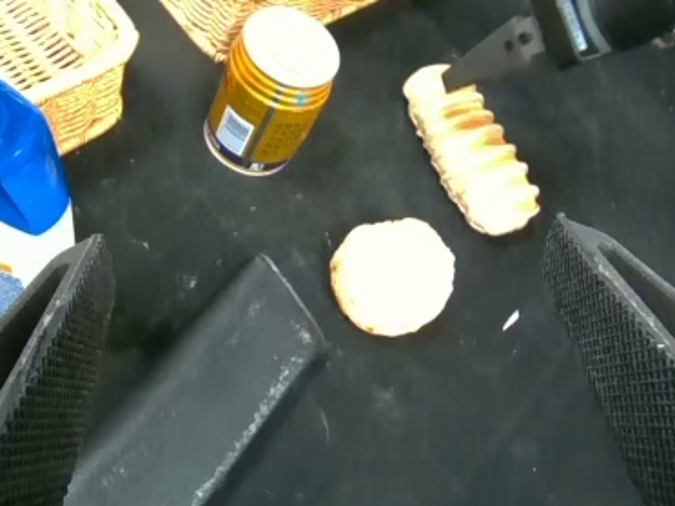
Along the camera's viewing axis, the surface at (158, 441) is 26.9 centimeters out.
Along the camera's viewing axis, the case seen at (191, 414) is 28.2 centimeters out.
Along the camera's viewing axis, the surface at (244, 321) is 31.1 centimeters out.
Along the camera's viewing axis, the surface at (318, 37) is 35.2 centimeters out.
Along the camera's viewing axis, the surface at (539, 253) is 48.1 centimeters out.
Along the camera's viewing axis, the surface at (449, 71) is 41.9 centimeters out.
